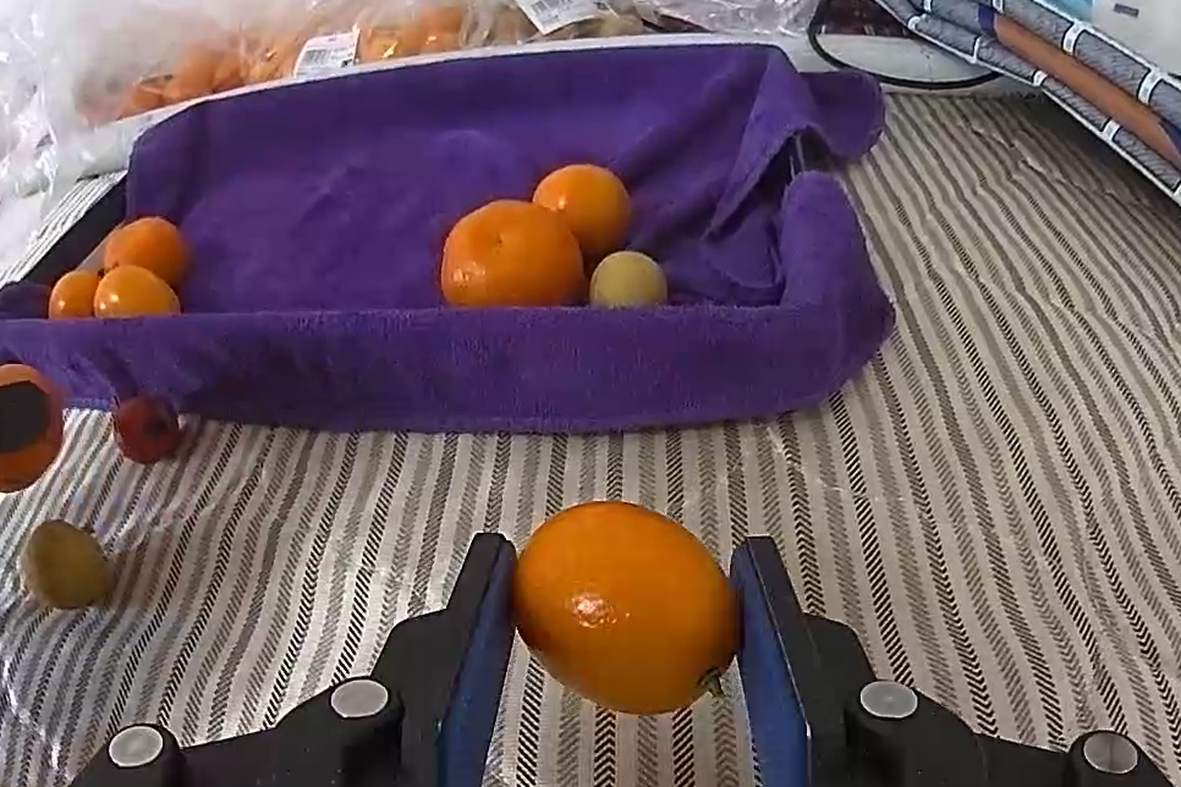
> With two side-by-side cameras at this spot, which would have the bigger pixel offset between views: the oval orange at (x=629, y=606) or the small red fruit at (x=144, y=429)?
the oval orange
> If the image is split into two equal columns numbered 0 and 1 from the right, which holds the small red fruit at (x=144, y=429), column 0 or column 1?
column 1
> If the photo is trimmed a little at a time from the bottom, which of the small red fruit at (x=144, y=429) or the oval orange at (x=629, y=606) gets cut off first?
the oval orange
> Would choosing the small red fruit at (x=144, y=429) be an error if the request was for whichever of the small red fruit at (x=144, y=429) and the oval orange at (x=629, y=606) is further right in the image?
yes
> Towing the oval orange at (x=629, y=606) and the small red fruit at (x=144, y=429) away from the lens together, is the oval orange at (x=629, y=606) the trailing one?
yes
